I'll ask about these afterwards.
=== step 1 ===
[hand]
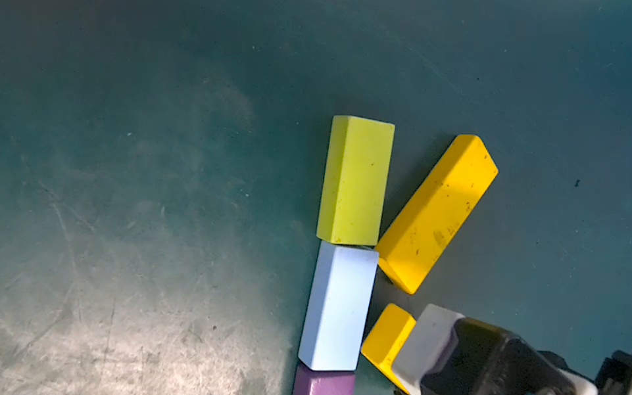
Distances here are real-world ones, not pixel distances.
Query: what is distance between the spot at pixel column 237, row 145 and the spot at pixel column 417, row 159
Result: approximately 11.1 cm
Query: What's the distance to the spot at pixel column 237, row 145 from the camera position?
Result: approximately 19.9 cm
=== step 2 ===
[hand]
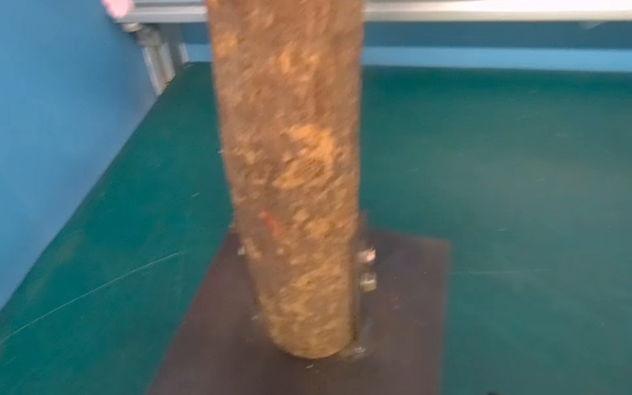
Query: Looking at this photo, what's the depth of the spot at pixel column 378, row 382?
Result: approximately 23.1 cm
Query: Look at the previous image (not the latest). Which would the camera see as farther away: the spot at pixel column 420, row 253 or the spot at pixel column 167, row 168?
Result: the spot at pixel column 420, row 253
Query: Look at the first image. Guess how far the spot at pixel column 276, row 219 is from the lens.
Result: approximately 21.8 cm
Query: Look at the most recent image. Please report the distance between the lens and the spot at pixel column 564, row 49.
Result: approximately 38.9 cm
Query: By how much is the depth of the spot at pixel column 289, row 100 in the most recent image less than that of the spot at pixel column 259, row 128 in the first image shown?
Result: 7.6 cm
